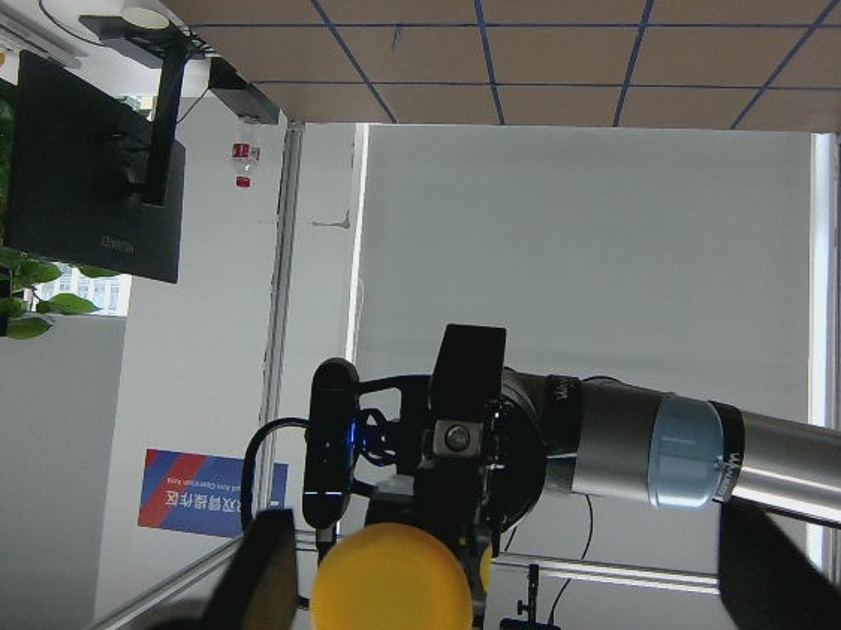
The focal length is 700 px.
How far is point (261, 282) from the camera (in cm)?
267.9
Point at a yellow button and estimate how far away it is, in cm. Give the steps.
Pixel: (391, 576)
Edge pixels: (316, 576), (464, 576)
Span in the image = 464 - 316 = 148 px
Physical span ≈ 3.4 cm
Depth = focal length × physical span / span in the image = 700 × 3.4 / 148 = 16.1 cm
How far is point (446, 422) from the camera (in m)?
0.253
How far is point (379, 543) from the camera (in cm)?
15.9
